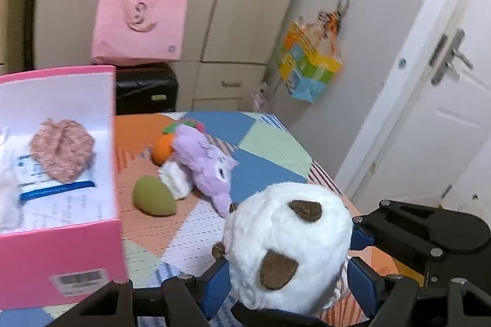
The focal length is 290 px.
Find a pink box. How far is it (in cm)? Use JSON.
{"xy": [60, 262], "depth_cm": 16.2}
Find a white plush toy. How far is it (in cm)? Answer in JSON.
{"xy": [287, 238], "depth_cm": 14.2}
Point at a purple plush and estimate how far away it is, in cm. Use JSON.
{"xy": [207, 162], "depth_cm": 33.5}
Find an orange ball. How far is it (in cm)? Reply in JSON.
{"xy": [162, 150], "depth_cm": 36.0}
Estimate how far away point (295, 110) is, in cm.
120.0
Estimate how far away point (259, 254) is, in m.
0.142
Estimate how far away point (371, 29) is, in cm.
80.9
